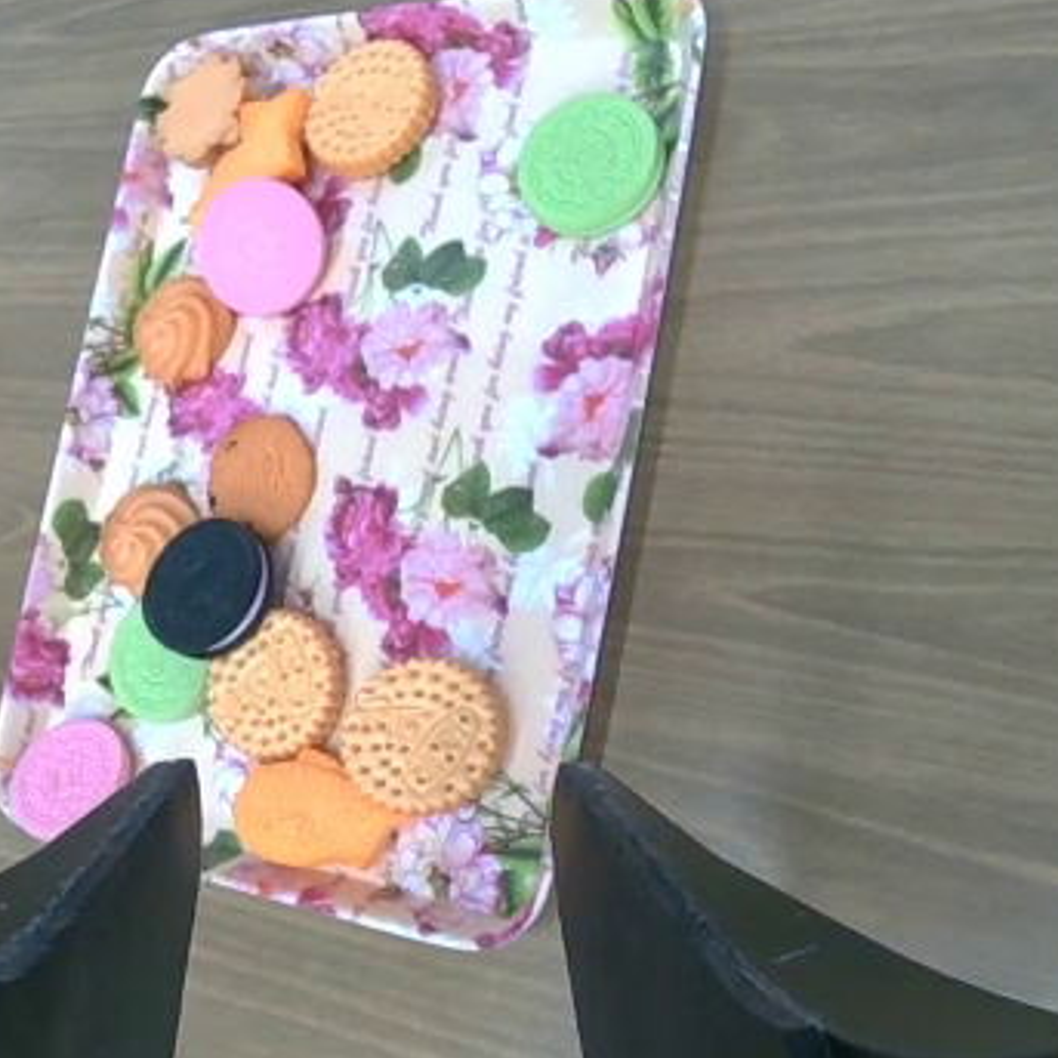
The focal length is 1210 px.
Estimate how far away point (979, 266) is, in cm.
31.7
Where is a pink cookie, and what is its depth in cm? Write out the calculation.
Pixel: (260, 242)
Edges: (214, 202), (308, 295)
Size in the image = √((308 - 214)² + (295 - 202)²) = 132 px
Actual size ≈ 4.7 cm
Depth = focal length · actual size / size in the image = 1210 · 4.7 / 132 = 43.1 cm
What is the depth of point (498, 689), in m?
0.357
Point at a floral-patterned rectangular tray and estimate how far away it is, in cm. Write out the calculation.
Pixel: (461, 374)
Edges: (252, 893), (447, 1)
Size in the image = √((447 - 252)² + (893 - 1)²) = 913 px
Actual size ≈ 29.8 cm
Depth = focal length · actual size / size in the image = 1210 · 29.8 / 913 = 39.5 cm
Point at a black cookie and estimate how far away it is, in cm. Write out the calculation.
Pixel: (208, 596)
Edges: (158, 639), (258, 538)
Size in the image = √((258 - 158)² + (639 - 538)²) = 142 px
Actual size ≈ 4.6 cm
Depth = focal length · actual size / size in the image = 1210 · 4.6 / 142 = 39.2 cm
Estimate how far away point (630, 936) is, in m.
0.104
